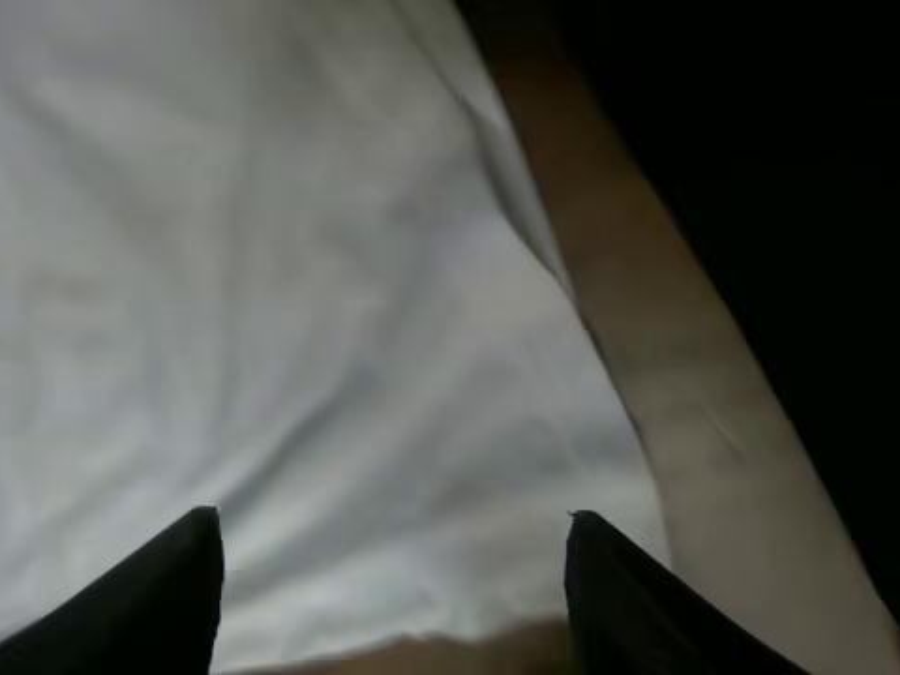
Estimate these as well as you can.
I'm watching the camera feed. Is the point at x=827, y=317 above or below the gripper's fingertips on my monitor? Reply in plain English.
The point at x=827, y=317 appears above the gripper's fingertips in the photo.

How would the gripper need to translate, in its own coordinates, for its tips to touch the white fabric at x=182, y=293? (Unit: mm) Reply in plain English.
65 mm left, 6 mm up and 101 mm forward from the fingertips.

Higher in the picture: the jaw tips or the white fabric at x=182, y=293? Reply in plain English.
In the picture, the white fabric at x=182, y=293 appears higher than the jaw tips.

